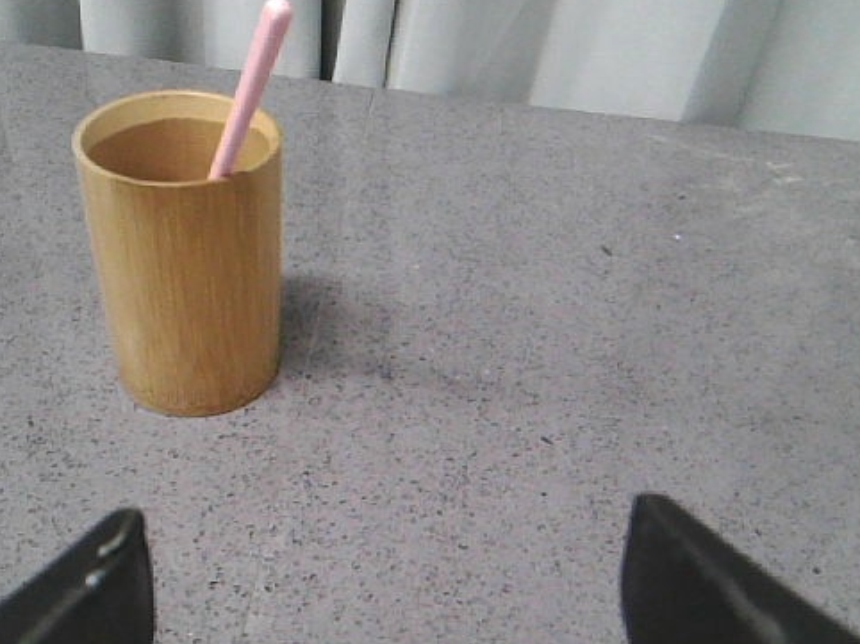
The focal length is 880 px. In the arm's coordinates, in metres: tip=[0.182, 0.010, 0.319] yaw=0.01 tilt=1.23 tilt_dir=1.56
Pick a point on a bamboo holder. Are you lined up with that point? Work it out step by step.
Bamboo holder: pixel (182, 250)
Spot straight below the gripper: below the image
Error right in the image ~ -0.080 m
Error up in the image ~ 0.217 m
Image right, in the arm's axes = (cos(yaw), sin(yaw)) = (cos(0.01), sin(0.01)) = (1.000, 0.010)
Image up, in the arm's axes = (-sin(yaw), cos(yaw)) = (-0.010, 1.000)
Move = error right * image right + error up * image up = -0.080 * (1.000, 0.010) + 0.217 * (-0.010, 1.000) = (-0.082, 0.216) m
New position = tip + move = (0.182, 0.010) + (-0.082, 0.216) = (0.100, 0.226) m
Length of the move = sqrt((-0.082)**2 + 0.216**2) = 0.231 m
Lined up (within 0.02 m)? 0.231 >= 0.02, so no
